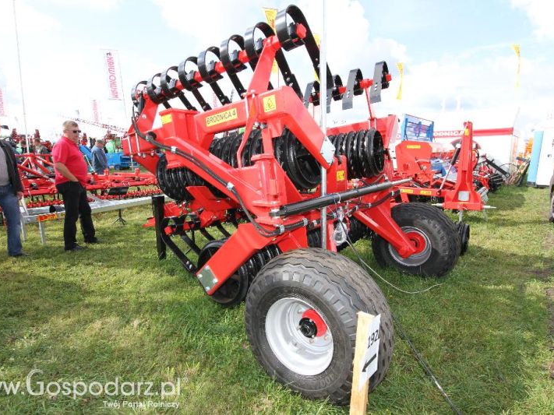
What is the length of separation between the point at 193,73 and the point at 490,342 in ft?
11.6

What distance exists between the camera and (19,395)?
2185mm

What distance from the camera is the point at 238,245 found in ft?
8.85

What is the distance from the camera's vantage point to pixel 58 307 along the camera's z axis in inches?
134

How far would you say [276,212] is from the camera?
2.40 metres

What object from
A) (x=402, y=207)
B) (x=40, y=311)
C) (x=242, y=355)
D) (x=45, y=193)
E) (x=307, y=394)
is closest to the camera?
(x=307, y=394)

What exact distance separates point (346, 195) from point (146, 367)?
2071 mm

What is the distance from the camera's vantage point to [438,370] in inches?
98.6

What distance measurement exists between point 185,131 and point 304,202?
4.57 ft

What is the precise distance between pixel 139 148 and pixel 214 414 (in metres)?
2.85

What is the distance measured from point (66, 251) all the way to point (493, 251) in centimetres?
671

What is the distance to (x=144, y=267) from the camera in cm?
454

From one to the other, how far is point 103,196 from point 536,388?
8604mm

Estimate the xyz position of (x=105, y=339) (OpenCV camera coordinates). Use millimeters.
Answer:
(-1462, 1129, 2830)

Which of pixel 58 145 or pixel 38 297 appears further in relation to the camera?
pixel 58 145

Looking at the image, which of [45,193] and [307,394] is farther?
[45,193]

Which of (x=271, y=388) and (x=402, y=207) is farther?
(x=402, y=207)

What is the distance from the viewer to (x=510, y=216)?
328 inches

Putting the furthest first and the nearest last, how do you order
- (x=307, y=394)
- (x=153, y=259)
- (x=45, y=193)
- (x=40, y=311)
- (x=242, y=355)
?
1. (x=45, y=193)
2. (x=153, y=259)
3. (x=40, y=311)
4. (x=242, y=355)
5. (x=307, y=394)

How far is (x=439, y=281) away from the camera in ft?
12.8

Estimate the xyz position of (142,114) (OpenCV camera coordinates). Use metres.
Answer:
(-1.50, -1.04, 3.72)

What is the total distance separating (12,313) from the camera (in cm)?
327

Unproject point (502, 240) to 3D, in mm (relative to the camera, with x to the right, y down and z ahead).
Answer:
(3902, 581, 6014)
